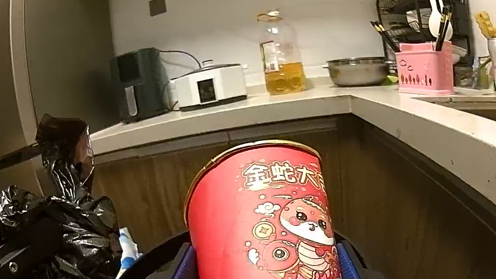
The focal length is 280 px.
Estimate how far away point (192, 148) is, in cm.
75.8
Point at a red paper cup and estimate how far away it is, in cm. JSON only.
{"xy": [257, 217], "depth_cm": 10.4}
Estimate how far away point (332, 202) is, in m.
0.798
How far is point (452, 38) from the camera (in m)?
0.721
